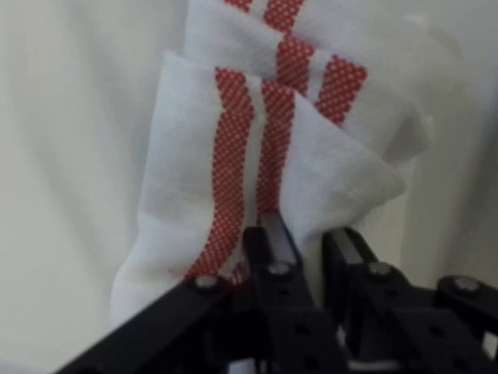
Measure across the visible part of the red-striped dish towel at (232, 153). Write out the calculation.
Actual size ≈ 6.9 cm
Opposite edges: (154, 111), (355, 221)
Size in pixels = sqrt((355 - 154)^2 + (221 - 111)^2) = 229 px
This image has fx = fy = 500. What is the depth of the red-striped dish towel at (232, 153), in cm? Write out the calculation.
Distance from the camera = focal length * actual size / size in pixels = 500 * 6.9 / 229 = 15.1 cm
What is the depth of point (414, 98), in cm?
14.1
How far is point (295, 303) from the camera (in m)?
0.113
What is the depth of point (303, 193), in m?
0.144
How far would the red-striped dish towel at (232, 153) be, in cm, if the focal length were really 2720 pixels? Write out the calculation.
Distance from the camera = focal length * actual size / size in pixels = 2720 * 6.9 / 229 = 82.0 cm
